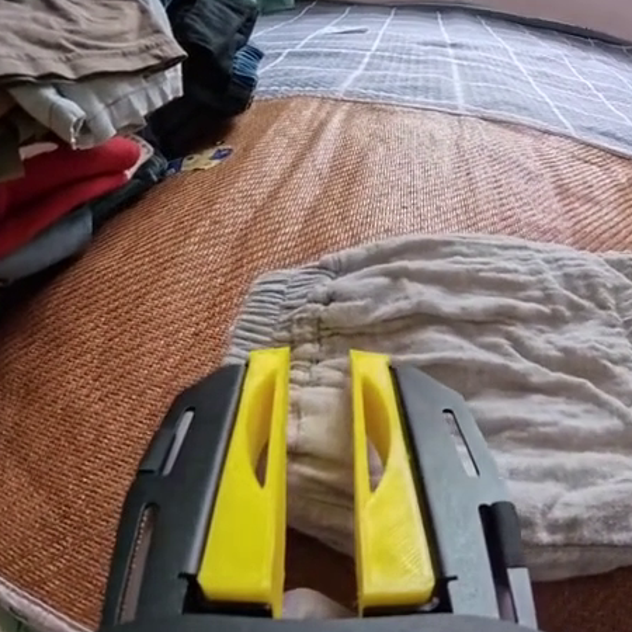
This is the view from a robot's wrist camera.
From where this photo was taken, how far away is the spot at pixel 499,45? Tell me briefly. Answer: Maybe 243.1 cm.
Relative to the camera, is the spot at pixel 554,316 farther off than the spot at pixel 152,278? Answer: No.
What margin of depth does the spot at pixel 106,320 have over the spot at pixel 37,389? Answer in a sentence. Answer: The spot at pixel 106,320 sits 9.4 cm further back.
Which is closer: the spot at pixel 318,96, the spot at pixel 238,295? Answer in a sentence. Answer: The spot at pixel 238,295 sits closer.
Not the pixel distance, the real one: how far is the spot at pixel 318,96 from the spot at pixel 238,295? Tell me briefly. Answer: 109.3 cm
